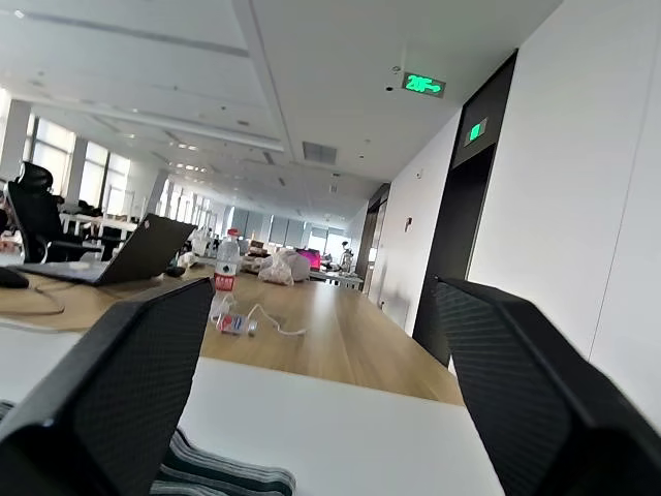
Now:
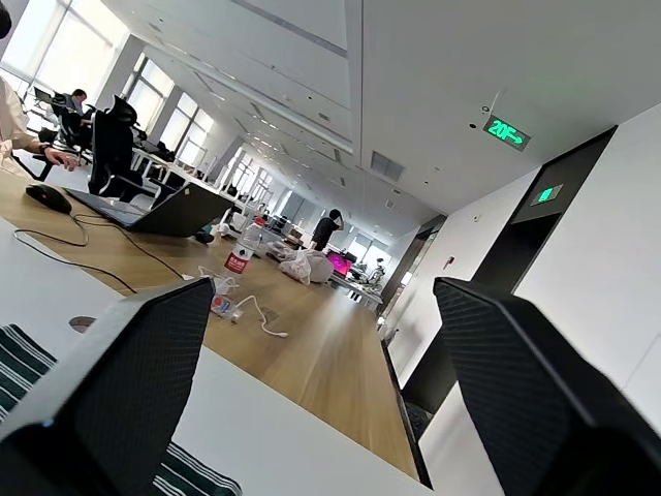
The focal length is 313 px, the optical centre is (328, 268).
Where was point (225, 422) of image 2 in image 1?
[304, 422]
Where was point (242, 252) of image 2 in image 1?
[226, 269]
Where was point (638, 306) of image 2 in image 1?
[593, 199]
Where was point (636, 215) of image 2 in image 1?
[562, 122]
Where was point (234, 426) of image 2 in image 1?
[315, 423]
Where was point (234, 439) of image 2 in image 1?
[323, 434]
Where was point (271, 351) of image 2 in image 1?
[301, 349]
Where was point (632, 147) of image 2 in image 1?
[536, 64]
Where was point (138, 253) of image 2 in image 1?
hidden
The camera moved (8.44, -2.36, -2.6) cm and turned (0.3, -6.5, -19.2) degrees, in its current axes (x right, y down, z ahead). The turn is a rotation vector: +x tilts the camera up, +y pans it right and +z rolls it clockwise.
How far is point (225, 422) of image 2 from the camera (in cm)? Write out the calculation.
Same point in image 1: (304, 422)
Lens distortion: small
Corrected for the turn = (304, 422) rotated by (-0.3, 6.5, 19.2) degrees = (290, 412)
Parallax in x = 290 - 225 = 65 px
Pixels from centre = 290 - 328 = -38 px
Depth = (focal length * move right - pixels from centre * move ahead) / parallax = (313 * 8.44 - (-38) * (-2.6)) / 65 = (2641.72 - 98.8) / 65 = 2542.92 / 65 = 39.1 cm
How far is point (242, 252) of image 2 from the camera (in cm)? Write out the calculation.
Same point in image 1: (226, 269)
Lens distortion: small
Corrected for the turn = (226, 269) rotated by (-0.3, 6.5, 19.2) degrees = (268, 244)
Parallax in x = 268 - 242 = 26 px
Pixels from centre = 268 - 328 = -60 px
Depth = (focal length * move right - pixels from centre * move ahead) / parallax = (313 * 8.44 - (-60) * (-2.6)) / 26 = (2641.72 - 156) / 26 = 2485.72 / 26 = 95.6 cm
